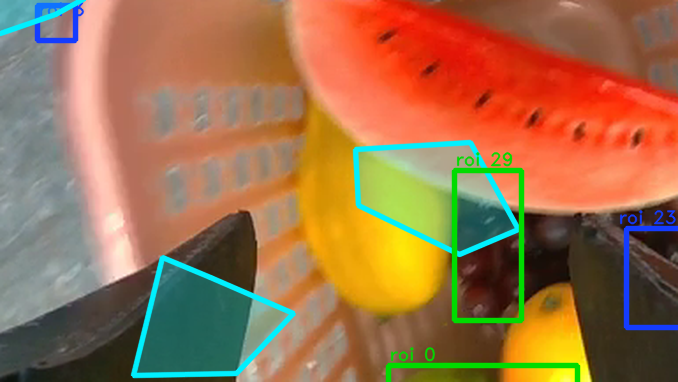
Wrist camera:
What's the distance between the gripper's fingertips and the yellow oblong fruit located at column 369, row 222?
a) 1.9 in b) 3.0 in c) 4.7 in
c

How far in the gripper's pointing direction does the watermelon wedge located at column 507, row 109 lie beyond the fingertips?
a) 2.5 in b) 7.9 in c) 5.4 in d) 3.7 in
a

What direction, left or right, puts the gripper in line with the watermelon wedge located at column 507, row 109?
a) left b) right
b

